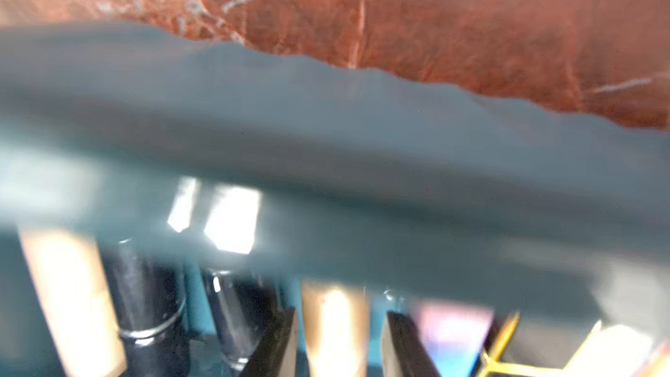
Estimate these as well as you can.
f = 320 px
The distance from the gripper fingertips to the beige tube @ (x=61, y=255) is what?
80 mm
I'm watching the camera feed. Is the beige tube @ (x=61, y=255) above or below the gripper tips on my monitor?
above
